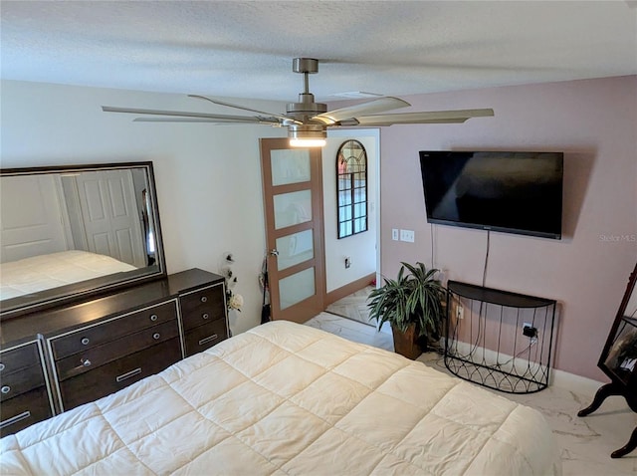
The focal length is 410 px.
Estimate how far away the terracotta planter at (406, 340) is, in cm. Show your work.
Endpoints: (411, 324), (411, 360)
Actual span ≈ 33.3 cm
Apparent span = 360 - 324 = 36 px
Distance = focal length · actual span / apparent span = 410 · 33.3 / 36 = 379.2 cm
